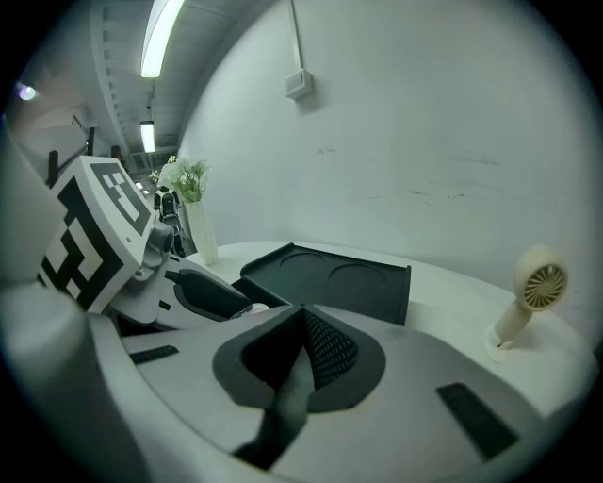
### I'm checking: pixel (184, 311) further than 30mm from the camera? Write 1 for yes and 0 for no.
1

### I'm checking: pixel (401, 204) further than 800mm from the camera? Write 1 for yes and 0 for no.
0

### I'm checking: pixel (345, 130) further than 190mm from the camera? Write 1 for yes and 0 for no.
1

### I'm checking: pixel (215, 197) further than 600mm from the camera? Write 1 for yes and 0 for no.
1

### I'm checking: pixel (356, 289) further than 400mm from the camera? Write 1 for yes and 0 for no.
0

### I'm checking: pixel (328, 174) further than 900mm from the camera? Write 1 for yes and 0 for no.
0

